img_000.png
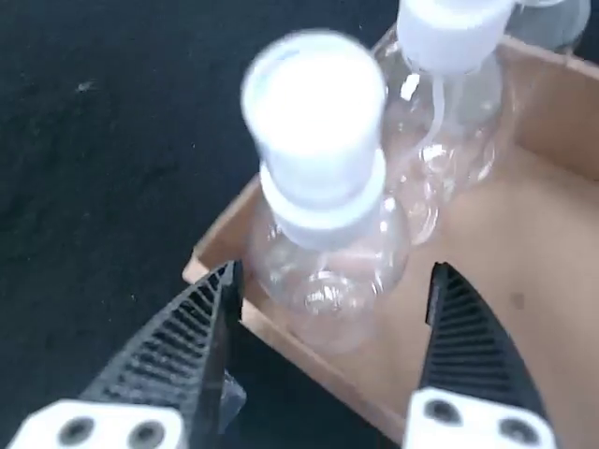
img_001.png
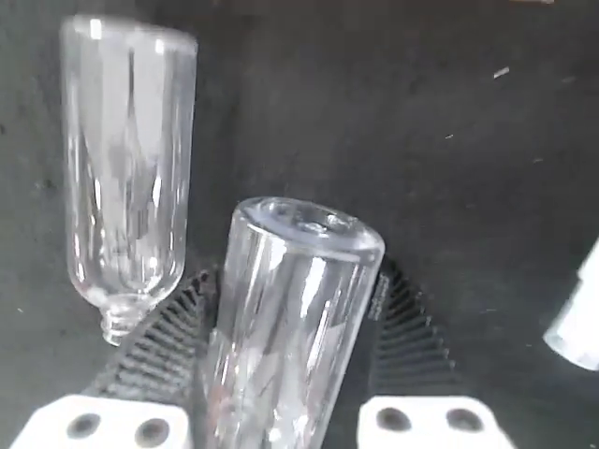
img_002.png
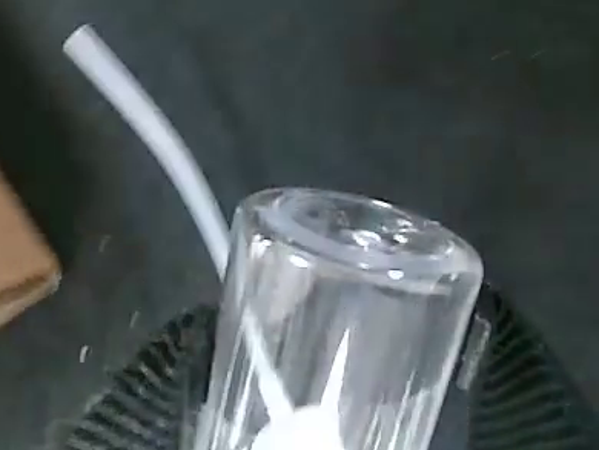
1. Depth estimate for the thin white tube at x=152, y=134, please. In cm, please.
about 18.0 centimeters
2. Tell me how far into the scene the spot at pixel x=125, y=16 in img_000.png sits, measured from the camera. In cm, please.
about 27.5 centimeters
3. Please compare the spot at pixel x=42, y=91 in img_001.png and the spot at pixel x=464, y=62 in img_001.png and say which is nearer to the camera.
the spot at pixel x=464, y=62 in img_001.png
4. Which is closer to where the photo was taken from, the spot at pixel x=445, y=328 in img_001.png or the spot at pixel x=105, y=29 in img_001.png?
the spot at pixel x=105, y=29 in img_001.png
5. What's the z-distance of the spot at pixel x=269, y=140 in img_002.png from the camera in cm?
about 17.2 centimeters
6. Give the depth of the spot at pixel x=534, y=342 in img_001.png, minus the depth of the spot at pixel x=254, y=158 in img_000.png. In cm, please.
-7.0 centimeters
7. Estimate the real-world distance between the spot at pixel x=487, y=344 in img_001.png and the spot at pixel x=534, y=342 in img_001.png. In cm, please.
about 1.5 centimeters
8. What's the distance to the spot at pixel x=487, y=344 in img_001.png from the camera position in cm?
about 15.6 centimeters
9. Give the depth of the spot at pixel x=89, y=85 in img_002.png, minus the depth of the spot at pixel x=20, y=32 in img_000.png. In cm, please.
-10.0 centimeters
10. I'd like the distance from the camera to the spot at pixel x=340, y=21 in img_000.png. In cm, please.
about 25.0 centimeters
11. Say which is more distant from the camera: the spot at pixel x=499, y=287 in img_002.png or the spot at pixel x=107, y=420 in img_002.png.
the spot at pixel x=499, y=287 in img_002.png
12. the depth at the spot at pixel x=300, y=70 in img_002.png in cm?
about 16.5 centimeters
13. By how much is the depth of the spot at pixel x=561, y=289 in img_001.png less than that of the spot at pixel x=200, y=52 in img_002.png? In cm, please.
2.7 centimeters
